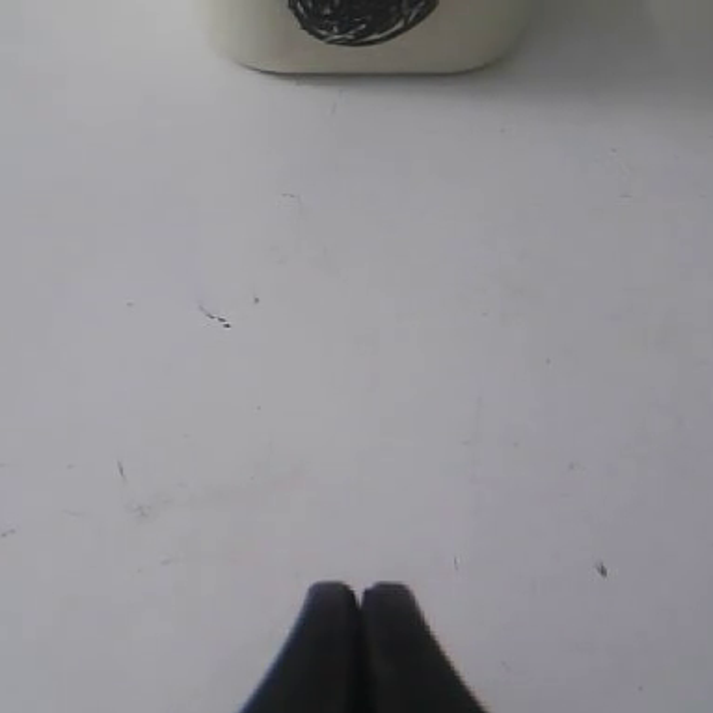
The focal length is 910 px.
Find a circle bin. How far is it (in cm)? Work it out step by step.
Location: (272, 36)
Edge pixels: (213, 36), (518, 36)
Size in pixels = 518 − 213 = 305 px
True size ≈ 14.2 cm
Distance = focal length × true size ÷ size in pixels = 910 × 14.2 ÷ 305 = 42.4 cm
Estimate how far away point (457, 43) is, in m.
0.416
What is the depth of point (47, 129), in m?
0.383
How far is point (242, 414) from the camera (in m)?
0.282
